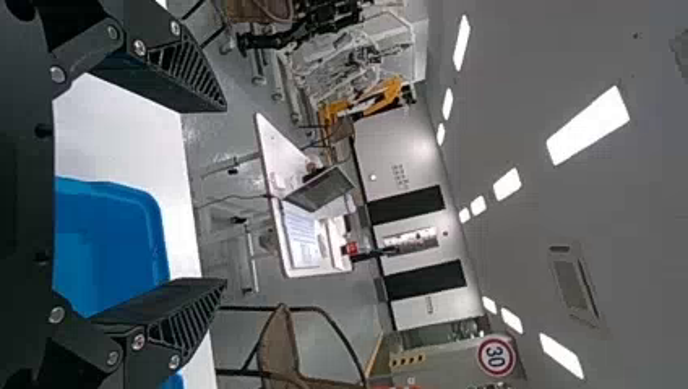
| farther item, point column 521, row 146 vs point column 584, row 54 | point column 521, row 146 |
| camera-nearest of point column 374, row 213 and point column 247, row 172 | point column 247, row 172 |
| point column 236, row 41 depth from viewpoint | 320cm |
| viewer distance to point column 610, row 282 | 309cm |
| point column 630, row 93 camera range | 230cm |
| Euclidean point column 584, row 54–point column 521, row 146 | 171cm |
